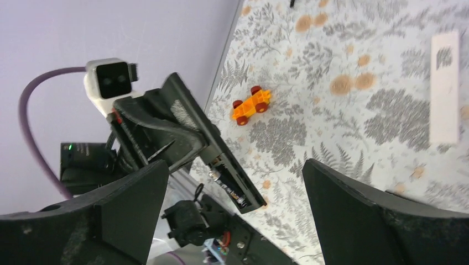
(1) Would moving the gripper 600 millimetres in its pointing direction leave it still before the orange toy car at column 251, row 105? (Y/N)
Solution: N
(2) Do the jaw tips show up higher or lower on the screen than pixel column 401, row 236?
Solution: higher
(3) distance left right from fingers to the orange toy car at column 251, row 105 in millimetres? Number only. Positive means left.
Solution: -36
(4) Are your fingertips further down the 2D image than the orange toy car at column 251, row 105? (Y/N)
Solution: Y
